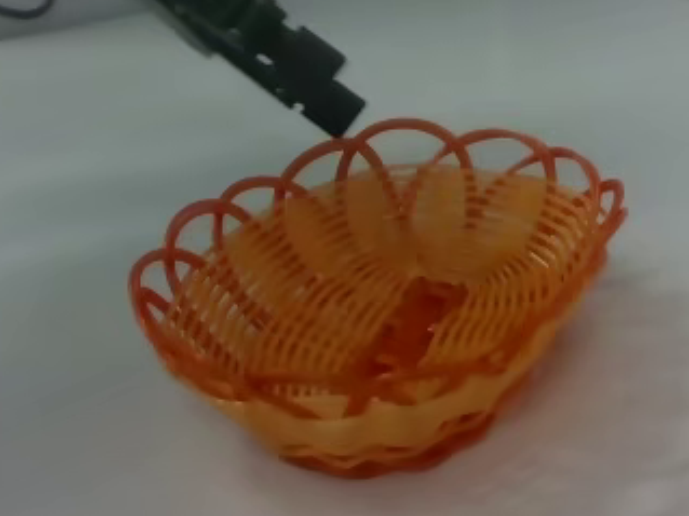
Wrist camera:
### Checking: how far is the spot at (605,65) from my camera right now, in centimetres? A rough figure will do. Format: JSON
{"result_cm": 66}

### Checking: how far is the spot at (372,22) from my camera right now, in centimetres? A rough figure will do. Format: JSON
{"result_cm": 78}

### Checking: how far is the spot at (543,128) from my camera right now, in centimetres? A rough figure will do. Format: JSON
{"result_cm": 58}

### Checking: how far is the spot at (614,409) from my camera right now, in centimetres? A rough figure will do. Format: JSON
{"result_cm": 37}

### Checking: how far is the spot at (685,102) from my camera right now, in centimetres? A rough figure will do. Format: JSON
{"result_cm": 60}

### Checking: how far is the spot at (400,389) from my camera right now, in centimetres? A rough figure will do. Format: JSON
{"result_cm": 31}

